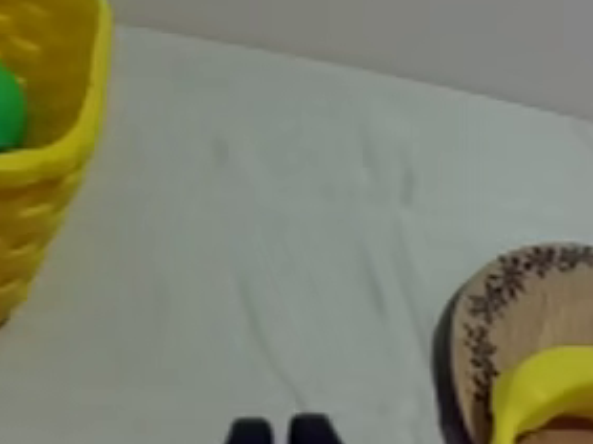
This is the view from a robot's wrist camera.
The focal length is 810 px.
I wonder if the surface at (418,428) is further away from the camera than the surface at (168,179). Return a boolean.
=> false
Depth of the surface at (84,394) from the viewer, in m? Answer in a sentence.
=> From the viewpoint of this photo, the surface at (84,394) is 0.334 m away.
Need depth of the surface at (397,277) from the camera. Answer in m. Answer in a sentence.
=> The estimated depth of the surface at (397,277) from the camera is 0.450 m.
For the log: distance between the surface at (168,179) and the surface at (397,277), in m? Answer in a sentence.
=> The estimated distance from the surface at (397,277) to the surface at (168,179) is 0.146 m.
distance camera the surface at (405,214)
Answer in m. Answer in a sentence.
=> The distance between the camera and the surface at (405,214) comes out to 0.504 m.
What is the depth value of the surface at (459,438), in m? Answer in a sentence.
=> The estimated depth of the surface at (459,438) from the camera is 0.360 m.
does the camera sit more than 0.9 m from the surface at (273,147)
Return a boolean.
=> false
